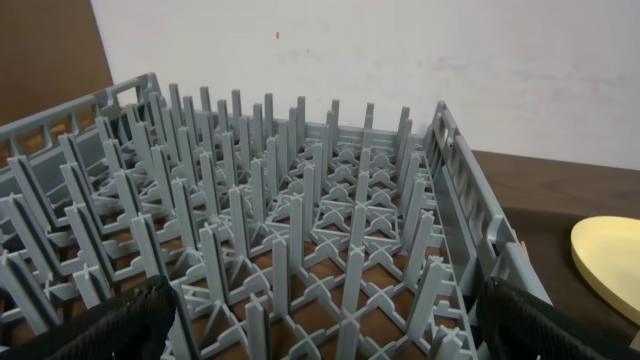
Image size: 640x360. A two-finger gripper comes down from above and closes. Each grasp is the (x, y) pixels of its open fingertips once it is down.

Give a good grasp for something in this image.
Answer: [[194, 185], [227, 179]]

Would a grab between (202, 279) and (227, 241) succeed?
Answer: Yes

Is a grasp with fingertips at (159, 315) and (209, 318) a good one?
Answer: No

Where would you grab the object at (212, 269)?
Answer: [[190, 267], [234, 252]]

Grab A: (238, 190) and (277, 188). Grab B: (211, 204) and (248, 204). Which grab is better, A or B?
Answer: A

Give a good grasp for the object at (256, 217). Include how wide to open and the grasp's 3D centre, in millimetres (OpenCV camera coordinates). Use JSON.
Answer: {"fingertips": [[242, 189], [273, 188]], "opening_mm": 33, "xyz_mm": [-67, 8, 340]}

